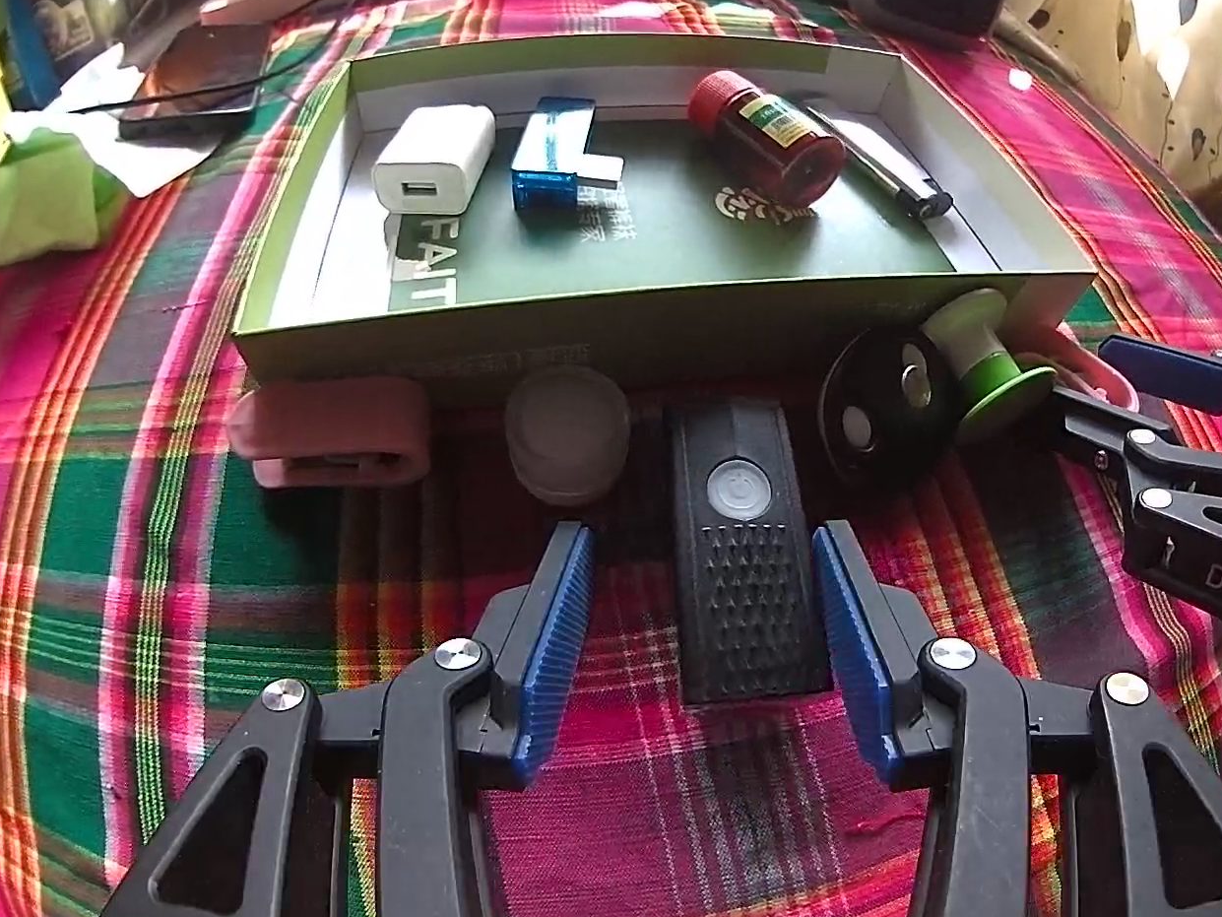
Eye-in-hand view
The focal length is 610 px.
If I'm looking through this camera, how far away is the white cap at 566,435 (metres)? 0.125 m.
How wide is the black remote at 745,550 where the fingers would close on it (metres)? 0.026 m.
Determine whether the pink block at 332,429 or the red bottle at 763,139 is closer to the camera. The pink block.
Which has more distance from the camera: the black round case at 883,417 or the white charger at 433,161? The white charger.
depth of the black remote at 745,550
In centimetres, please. 11.1 cm.
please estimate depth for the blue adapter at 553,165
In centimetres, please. 18.0 cm.
